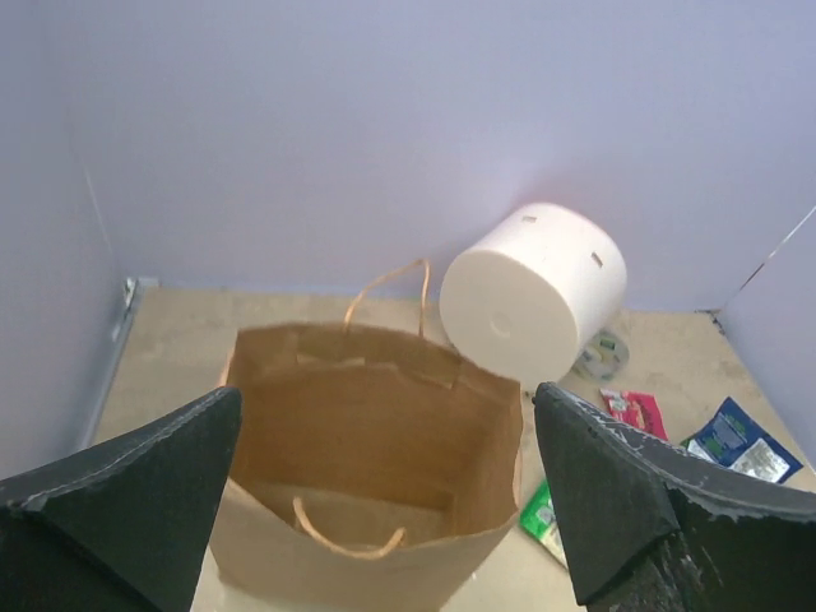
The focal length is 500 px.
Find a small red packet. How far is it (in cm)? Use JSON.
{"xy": [635, 408], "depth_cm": 82.7}
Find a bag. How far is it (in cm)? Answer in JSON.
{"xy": [372, 490], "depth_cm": 62.3}
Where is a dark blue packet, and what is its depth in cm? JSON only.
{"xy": [732, 440], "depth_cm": 71.8}
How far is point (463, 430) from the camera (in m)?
0.493
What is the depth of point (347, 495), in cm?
63.7
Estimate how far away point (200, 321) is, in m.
0.791
